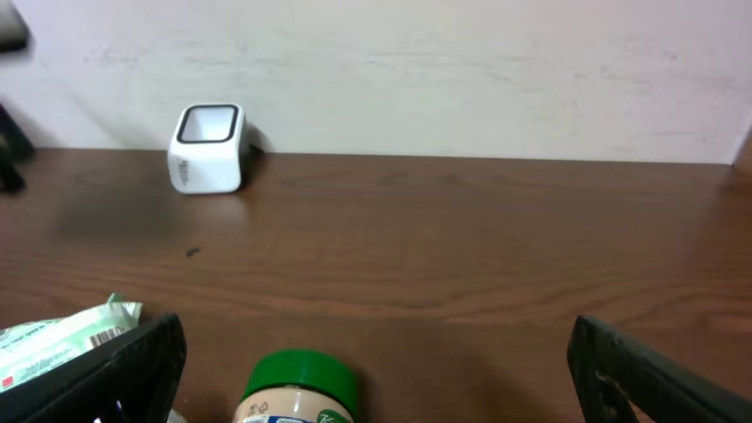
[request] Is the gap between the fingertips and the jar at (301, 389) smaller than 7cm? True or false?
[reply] false
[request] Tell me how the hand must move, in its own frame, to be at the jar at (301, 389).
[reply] left: 3.7cm, then down: 9.3cm, then forward: 6.6cm
